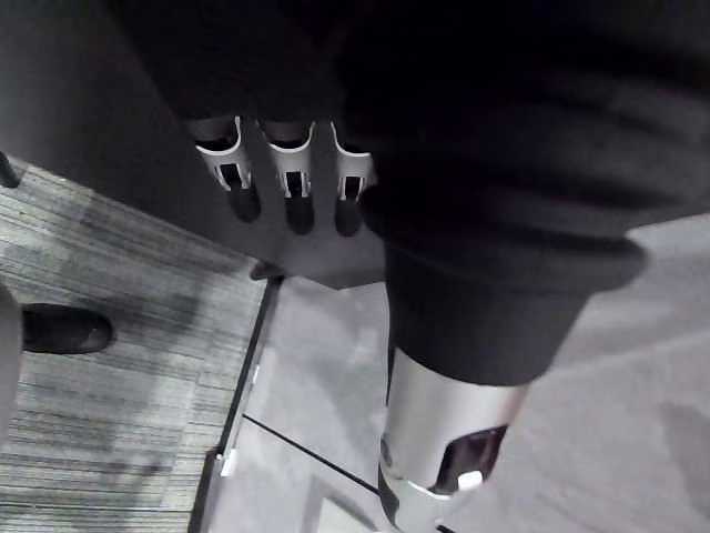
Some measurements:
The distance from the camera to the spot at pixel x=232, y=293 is 650 mm.
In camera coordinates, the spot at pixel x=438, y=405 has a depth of 69 mm.
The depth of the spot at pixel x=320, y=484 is 374 mm.
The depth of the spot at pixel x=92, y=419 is 500 mm.
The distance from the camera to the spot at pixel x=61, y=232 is 497 mm.
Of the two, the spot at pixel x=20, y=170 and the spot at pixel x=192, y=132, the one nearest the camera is the spot at pixel x=192, y=132.
